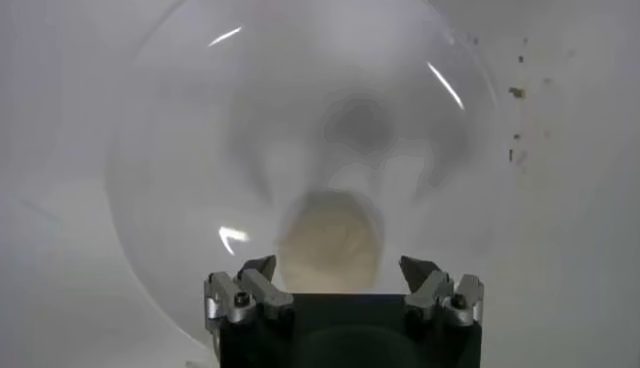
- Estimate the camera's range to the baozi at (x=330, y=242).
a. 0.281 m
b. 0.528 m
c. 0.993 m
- a.
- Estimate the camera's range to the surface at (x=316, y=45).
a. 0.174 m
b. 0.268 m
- b.
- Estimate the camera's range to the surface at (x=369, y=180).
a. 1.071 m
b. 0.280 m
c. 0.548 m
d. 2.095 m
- b.
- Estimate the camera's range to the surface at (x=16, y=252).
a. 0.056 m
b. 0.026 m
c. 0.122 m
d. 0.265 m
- d.
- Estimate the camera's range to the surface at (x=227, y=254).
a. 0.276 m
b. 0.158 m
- a.
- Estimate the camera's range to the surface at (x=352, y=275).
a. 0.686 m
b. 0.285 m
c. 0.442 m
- b.
